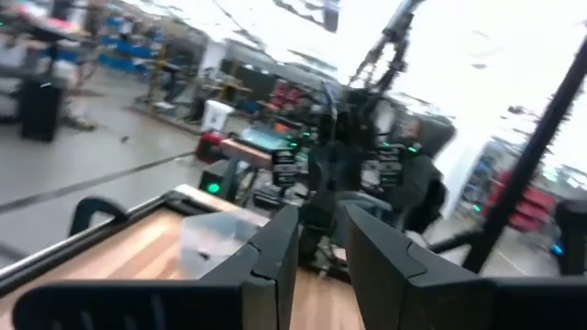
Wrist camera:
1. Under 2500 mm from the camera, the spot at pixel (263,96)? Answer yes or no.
no
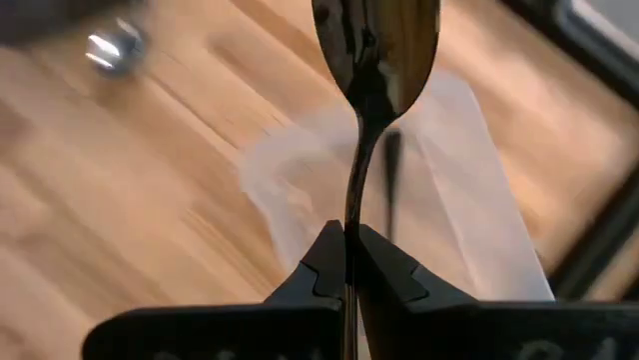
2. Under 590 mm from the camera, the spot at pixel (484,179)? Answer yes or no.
yes
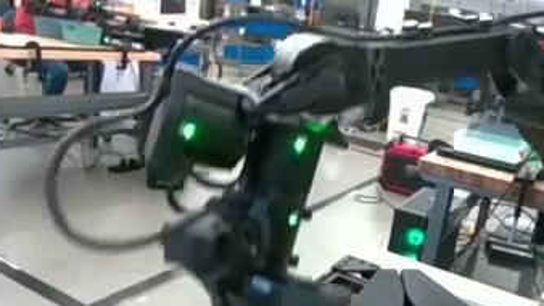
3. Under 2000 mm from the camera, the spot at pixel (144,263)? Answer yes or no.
no
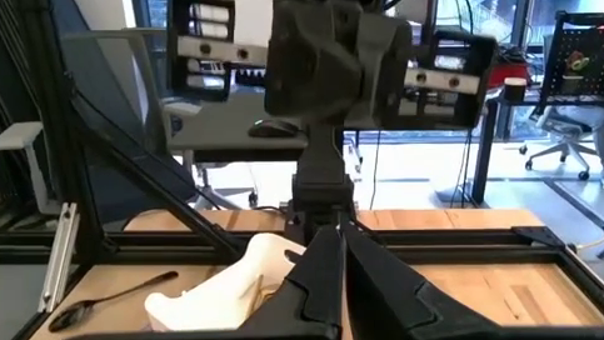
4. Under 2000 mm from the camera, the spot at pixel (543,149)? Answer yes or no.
no
